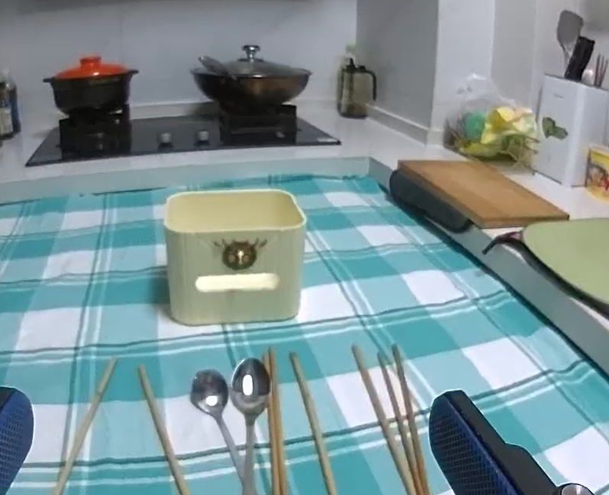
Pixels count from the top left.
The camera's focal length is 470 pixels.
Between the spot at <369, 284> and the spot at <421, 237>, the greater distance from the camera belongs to the spot at <421, 237>.
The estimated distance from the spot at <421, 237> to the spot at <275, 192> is 327mm.
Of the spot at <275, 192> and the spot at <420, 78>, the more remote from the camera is the spot at <420, 78>.
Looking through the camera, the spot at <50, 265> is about 641mm away.
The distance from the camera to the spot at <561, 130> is 987mm.
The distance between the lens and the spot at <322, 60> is 1512mm.
